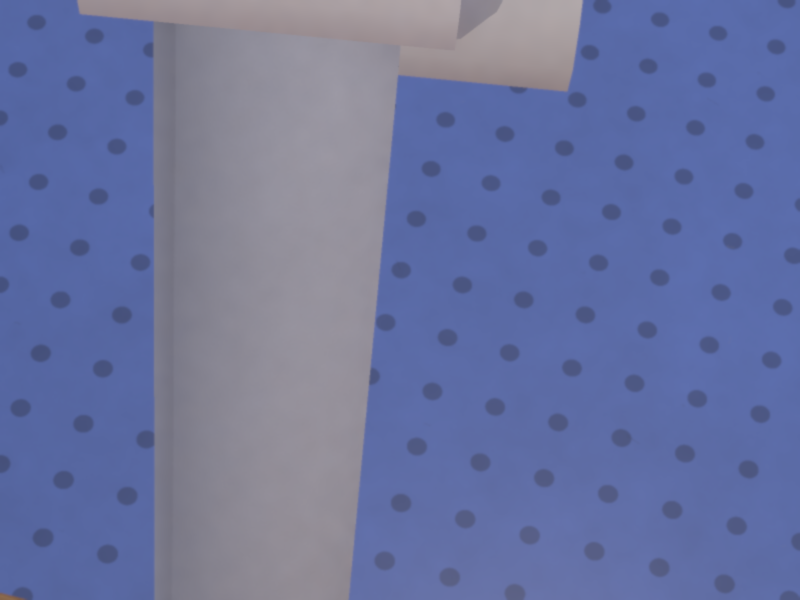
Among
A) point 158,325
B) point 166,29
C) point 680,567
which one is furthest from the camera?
point 680,567

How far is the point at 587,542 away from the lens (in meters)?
2.14

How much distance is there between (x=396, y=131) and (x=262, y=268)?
1.72m

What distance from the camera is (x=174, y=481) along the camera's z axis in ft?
2.23

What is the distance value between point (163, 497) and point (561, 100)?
5.503 ft

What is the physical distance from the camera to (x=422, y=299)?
7.351 feet

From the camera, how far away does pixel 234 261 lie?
604 mm

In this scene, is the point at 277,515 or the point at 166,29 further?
the point at 277,515

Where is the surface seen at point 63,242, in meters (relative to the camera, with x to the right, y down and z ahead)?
(-0.268, -0.046, 2.249)

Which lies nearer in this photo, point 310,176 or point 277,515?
point 310,176

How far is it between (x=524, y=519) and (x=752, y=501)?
0.18 m

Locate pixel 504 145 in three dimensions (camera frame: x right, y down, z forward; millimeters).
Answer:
(86, -127, 2320)

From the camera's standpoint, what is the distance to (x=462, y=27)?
697 millimetres

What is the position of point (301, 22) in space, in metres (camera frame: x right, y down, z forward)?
(-0.019, -0.053, 0.540)

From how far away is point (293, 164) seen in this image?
57.9cm

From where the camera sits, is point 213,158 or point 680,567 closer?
point 213,158

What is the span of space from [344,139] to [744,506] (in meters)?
1.62

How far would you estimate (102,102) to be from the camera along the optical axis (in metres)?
2.32

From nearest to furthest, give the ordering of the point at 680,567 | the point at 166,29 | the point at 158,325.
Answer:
the point at 166,29 → the point at 158,325 → the point at 680,567

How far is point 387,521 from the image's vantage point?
2.14 meters

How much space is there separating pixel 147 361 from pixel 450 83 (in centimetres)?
36.3

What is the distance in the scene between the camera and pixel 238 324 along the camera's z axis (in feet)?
2.04

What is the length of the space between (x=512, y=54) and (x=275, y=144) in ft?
0.51
